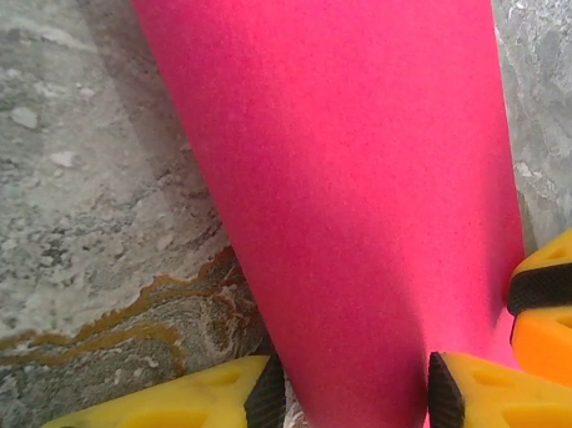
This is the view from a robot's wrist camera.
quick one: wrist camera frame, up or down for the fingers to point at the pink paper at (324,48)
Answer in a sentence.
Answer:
It has to go up to point at the pink paper.
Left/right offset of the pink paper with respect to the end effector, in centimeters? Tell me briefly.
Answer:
My estimate is 0.5 cm to the left.
